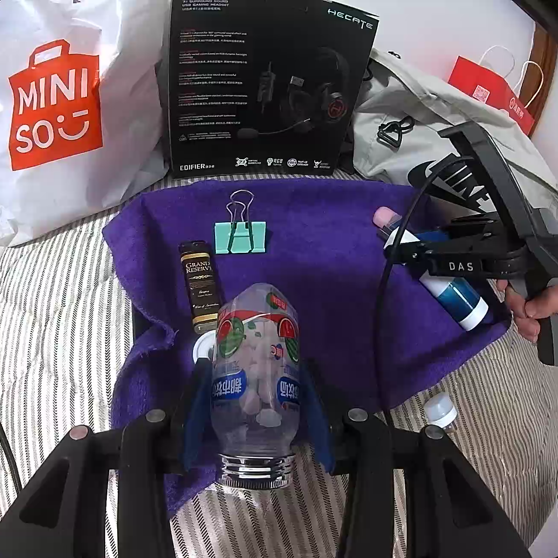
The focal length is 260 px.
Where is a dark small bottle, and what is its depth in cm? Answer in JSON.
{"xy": [200, 292], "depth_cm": 18.5}
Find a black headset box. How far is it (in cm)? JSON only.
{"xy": [264, 86], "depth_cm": 20.5}
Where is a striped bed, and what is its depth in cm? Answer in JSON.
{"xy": [54, 322], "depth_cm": 17.1}
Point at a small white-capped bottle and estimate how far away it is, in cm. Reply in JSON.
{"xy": [441, 410], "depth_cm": 14.6}
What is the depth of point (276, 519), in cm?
12.0
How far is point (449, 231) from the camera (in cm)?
20.7
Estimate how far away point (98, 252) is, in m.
0.214
